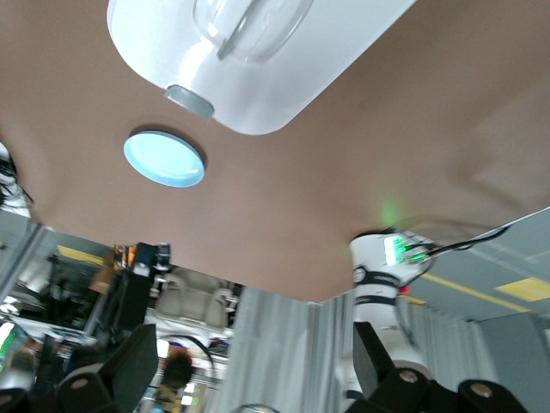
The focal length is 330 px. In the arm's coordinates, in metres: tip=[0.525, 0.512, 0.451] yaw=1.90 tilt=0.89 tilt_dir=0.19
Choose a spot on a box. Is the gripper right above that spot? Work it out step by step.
Box: at (250, 52)
Where the gripper would land: (314, 17)
Gap right in the picture ≈ -0.066 m
Gap up in the picture ≈ -0.042 m
Picture right, in the arm's axes = (cos(yaw), sin(yaw)) = (cos(1.90), sin(1.90)) = (-0.323, 0.946)
Picture up, in the arm's axes = (-sin(yaw), cos(yaw)) = (-0.946, -0.323)
Move = gap right · picture right + gap up · picture up = -0.066 · (-0.323, 0.946) + (-0.042) · (-0.946, -0.323) = (0.061, -0.049) m
Goal = tip + move = (0.525, 0.512) + (0.061, -0.049) = (0.586, 0.463) m
Distance to move = √(0.061² + (-0.049)²) = 0.078 m
Lined up (within 0.02 m)? 0.078 ≥ 0.02, so no
